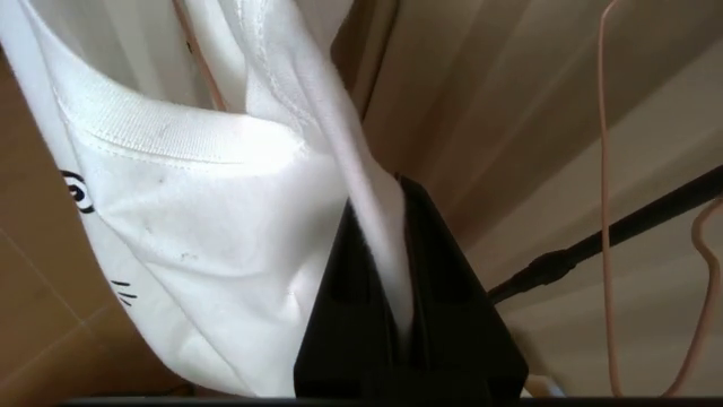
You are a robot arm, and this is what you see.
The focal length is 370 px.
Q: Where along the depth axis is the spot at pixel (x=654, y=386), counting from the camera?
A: 0.804 m
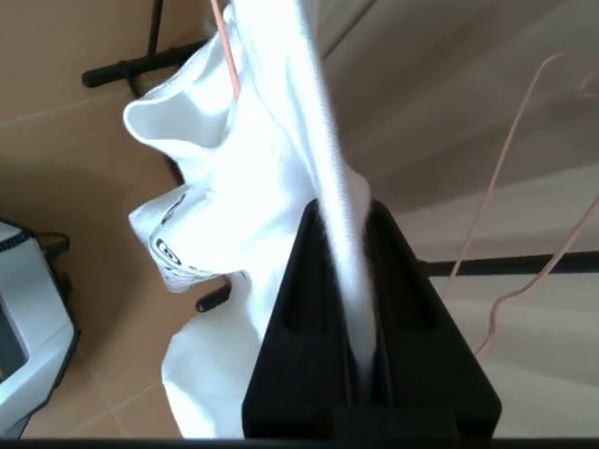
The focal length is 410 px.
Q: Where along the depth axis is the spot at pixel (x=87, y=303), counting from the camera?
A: 1.108 m
